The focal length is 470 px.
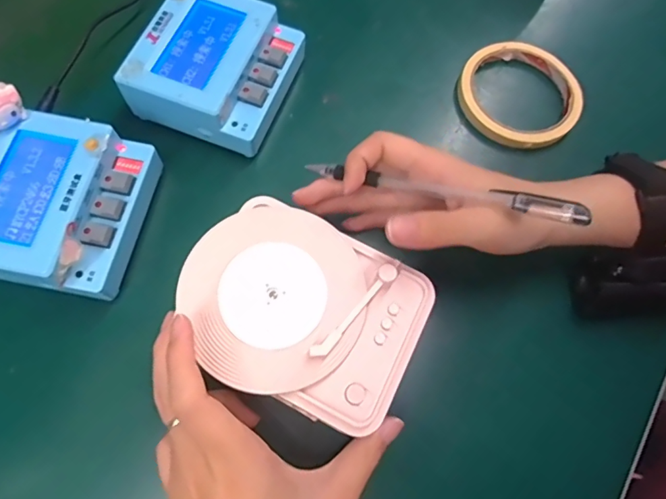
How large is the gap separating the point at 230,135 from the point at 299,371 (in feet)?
0.533

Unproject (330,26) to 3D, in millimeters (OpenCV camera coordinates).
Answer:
(-2, -185, 377)

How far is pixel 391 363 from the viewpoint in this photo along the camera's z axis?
0.844ft

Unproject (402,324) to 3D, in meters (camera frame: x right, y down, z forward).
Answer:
(0.038, 0.041, 0.264)

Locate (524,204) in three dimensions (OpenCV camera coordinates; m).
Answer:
(0.097, -0.023, 0.237)

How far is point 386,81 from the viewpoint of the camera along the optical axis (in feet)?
1.191

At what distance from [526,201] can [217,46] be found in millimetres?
225

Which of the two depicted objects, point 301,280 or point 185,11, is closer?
point 301,280

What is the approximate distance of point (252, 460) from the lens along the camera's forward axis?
0.225 m

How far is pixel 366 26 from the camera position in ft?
1.244

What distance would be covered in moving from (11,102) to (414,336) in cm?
26.9

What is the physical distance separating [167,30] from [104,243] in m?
0.153

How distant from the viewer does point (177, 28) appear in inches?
12.39

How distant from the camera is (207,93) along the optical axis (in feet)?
0.975

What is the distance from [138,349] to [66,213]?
0.100 m

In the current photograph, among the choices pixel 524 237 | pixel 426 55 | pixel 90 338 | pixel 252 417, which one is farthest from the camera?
pixel 426 55

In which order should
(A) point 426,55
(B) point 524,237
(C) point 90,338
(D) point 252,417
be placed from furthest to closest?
(A) point 426,55 → (C) point 90,338 → (D) point 252,417 → (B) point 524,237

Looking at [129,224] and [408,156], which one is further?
[129,224]

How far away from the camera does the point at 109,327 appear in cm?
31.1

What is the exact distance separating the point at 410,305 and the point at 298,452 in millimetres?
108

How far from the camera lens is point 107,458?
0.279 meters

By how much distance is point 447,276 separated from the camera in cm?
33.2

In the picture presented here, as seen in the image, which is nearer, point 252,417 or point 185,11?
point 252,417
